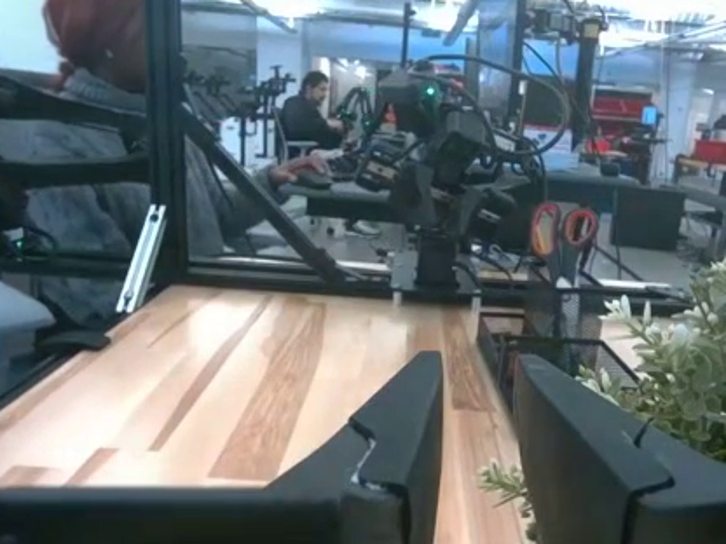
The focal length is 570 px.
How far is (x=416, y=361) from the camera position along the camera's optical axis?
0.328 feet

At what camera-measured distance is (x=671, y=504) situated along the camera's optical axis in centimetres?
5.2

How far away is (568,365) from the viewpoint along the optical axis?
53.4 cm

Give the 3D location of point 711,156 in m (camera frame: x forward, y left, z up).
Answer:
(3.795, -2.493, 0.834)

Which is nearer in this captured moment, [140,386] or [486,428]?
[486,428]

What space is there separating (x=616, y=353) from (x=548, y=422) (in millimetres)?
533

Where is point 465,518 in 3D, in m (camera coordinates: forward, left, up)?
(0.362, -0.067, -0.161)

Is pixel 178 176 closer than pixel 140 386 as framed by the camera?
No

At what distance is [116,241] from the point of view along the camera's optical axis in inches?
35.12

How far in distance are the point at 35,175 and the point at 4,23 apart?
3.82 m

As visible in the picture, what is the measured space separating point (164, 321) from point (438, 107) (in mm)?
398

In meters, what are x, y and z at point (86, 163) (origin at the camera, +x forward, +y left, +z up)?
(0.785, 0.359, 0.143)

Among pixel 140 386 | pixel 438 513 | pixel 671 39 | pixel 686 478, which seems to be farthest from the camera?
pixel 671 39

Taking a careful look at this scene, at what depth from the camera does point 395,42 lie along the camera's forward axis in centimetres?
415.4

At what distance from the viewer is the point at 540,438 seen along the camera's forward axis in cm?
8.6

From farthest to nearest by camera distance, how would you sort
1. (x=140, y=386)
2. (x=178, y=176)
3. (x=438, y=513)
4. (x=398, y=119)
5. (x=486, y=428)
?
(x=178, y=176), (x=398, y=119), (x=140, y=386), (x=486, y=428), (x=438, y=513)

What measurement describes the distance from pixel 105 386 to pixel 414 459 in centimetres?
51.5

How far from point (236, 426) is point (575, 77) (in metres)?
1.43

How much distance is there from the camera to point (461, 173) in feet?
2.11

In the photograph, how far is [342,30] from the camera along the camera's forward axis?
13.711ft

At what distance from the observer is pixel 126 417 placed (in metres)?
0.47

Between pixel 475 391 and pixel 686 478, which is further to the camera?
pixel 475 391

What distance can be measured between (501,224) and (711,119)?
404.0 cm
